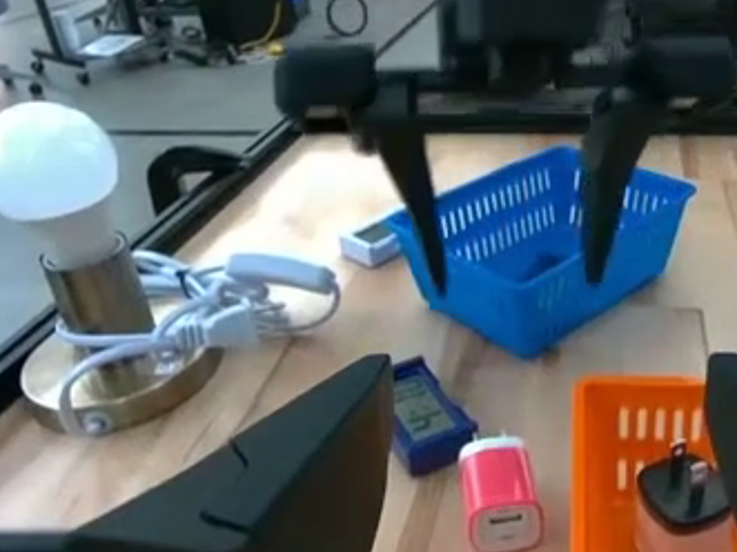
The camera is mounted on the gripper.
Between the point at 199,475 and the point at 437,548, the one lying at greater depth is the point at 437,548.
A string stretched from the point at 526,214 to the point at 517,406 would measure 167 mm.
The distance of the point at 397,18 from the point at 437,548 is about 4963 mm.
